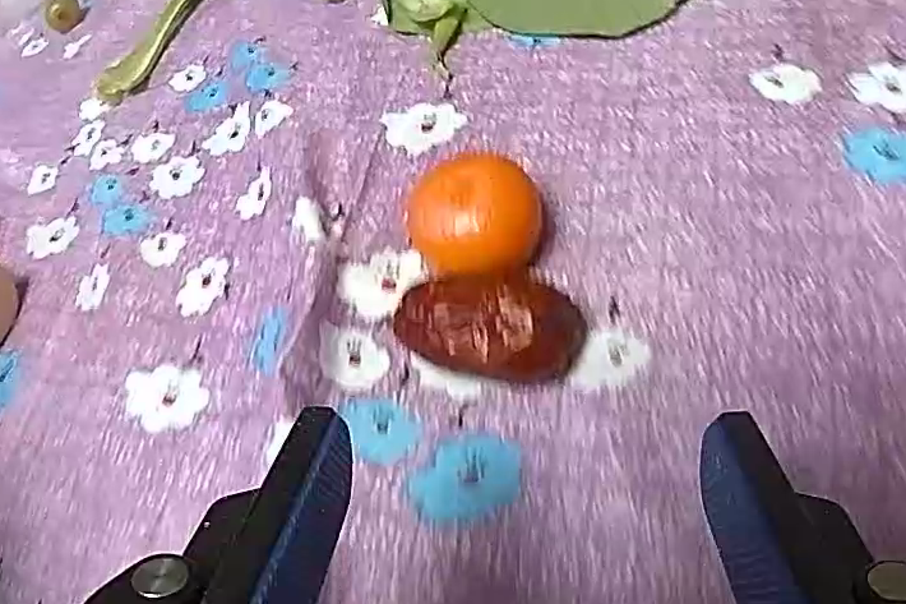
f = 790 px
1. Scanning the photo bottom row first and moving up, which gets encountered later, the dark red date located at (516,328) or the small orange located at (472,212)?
The small orange
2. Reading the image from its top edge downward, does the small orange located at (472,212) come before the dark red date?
Yes
